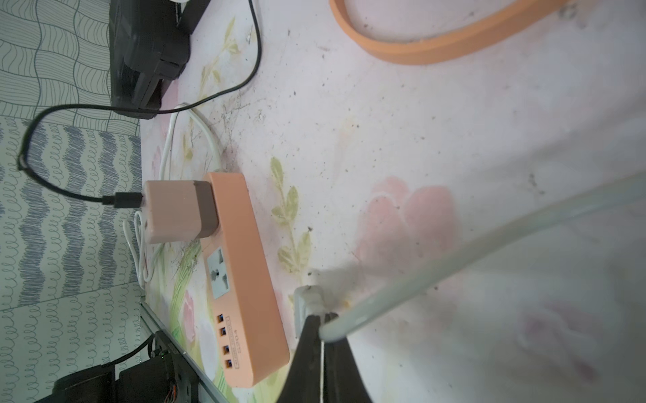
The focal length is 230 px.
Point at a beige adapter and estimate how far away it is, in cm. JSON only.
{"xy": [179, 210], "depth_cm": 16.8}
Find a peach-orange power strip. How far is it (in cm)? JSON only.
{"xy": [244, 272], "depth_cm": 17.8}
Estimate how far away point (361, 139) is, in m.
0.128
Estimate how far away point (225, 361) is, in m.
0.181
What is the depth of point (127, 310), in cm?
56.5
